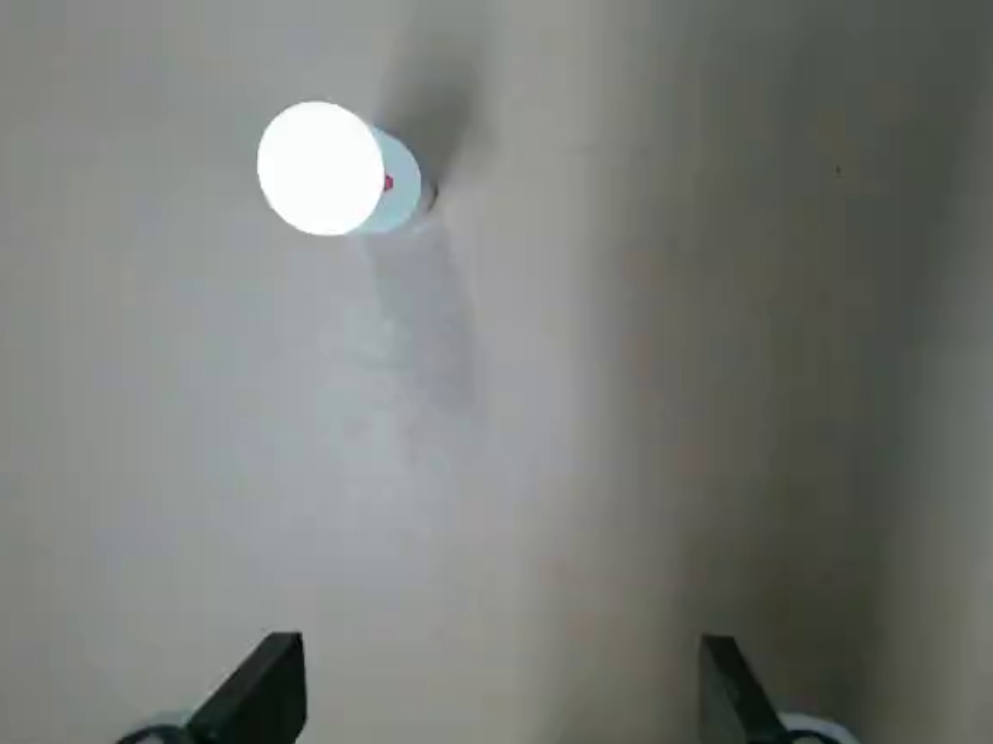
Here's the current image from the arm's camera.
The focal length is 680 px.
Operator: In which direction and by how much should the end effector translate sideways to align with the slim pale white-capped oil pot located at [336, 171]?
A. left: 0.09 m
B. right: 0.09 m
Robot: A. left: 0.09 m
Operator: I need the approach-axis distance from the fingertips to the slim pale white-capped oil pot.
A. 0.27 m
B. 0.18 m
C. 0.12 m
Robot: B. 0.18 m
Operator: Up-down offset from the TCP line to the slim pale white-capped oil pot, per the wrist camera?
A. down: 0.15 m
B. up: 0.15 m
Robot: B. up: 0.15 m
